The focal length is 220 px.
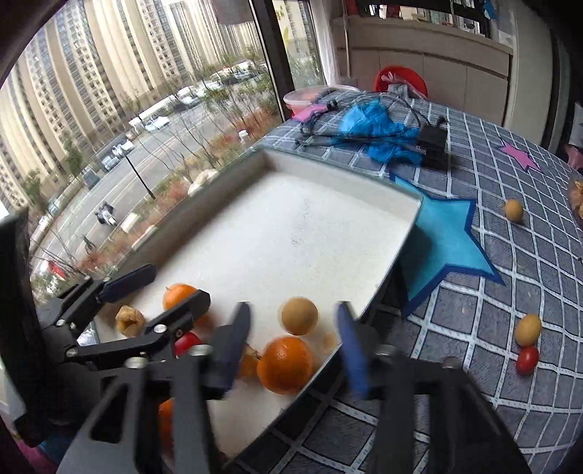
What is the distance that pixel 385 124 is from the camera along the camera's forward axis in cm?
27.6

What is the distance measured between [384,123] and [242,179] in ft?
0.73

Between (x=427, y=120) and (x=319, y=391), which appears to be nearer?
(x=319, y=391)

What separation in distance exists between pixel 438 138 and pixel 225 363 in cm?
31.0

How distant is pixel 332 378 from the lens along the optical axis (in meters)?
0.13

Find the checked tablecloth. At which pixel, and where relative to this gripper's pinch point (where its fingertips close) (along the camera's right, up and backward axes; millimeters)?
(473,328), offset (135, -23, 7)

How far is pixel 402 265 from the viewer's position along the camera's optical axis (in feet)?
0.56

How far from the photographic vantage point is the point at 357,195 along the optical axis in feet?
0.70

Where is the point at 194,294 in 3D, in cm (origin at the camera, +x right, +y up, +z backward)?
(-6.4, -2.9, -13.4)

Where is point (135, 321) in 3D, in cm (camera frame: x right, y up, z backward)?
(-14.3, -6.5, -15.9)

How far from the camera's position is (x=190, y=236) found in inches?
9.18

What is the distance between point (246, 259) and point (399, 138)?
0.793 ft

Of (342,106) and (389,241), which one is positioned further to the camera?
(342,106)

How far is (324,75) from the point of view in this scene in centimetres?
127.7

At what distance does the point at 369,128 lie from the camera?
270 mm

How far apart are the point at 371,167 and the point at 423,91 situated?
3.645 ft

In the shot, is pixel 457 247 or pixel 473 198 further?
pixel 473 198

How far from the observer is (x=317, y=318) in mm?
144
